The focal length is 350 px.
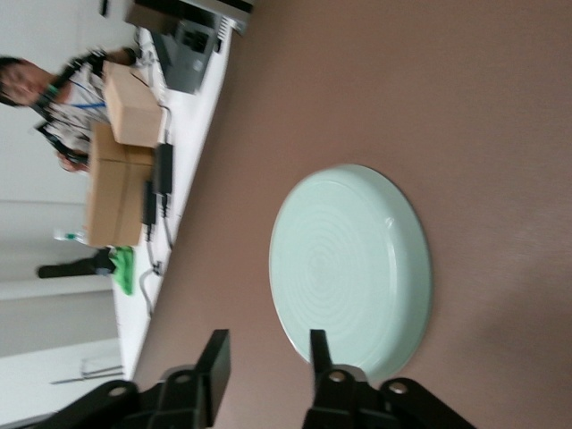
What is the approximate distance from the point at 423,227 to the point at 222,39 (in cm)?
44.2

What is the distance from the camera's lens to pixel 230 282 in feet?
1.554

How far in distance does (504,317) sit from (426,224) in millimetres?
70

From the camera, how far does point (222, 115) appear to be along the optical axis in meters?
0.508

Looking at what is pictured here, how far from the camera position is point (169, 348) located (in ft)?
2.322

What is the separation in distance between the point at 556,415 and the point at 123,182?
2.850ft

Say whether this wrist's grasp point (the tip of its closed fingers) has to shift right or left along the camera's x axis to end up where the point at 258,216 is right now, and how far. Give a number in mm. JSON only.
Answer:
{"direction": "left", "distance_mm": 25}

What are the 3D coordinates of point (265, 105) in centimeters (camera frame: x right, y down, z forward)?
(-2.7, -13.2, 40.3)

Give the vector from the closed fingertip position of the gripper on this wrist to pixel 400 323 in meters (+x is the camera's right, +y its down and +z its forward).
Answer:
(0.083, 0.007, 0.060)

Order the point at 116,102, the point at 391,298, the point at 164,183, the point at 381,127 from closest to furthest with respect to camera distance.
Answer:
1. the point at 391,298
2. the point at 381,127
3. the point at 164,183
4. the point at 116,102

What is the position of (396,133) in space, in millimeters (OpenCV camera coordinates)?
(77, -61, 249)

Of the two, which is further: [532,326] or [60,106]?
[60,106]

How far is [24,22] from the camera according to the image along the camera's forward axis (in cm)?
151.8

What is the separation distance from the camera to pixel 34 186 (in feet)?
6.648

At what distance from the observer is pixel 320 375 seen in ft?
0.389

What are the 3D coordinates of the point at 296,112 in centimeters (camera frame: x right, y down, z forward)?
(0.8, -10.8, 35.1)

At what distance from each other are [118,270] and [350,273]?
985mm

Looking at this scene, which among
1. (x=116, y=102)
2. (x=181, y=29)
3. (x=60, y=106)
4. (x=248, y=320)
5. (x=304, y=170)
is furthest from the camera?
(x=60, y=106)

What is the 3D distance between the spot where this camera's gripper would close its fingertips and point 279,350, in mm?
222

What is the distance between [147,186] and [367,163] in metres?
0.688

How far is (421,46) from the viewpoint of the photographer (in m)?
0.232

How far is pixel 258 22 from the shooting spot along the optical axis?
1.381 ft

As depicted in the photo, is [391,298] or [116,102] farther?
[116,102]

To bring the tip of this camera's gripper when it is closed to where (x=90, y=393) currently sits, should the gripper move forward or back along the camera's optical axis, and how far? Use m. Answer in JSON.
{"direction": "back", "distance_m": 0.056}

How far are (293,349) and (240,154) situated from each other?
9.85 inches

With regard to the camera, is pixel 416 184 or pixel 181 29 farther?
pixel 181 29

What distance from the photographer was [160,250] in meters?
0.779
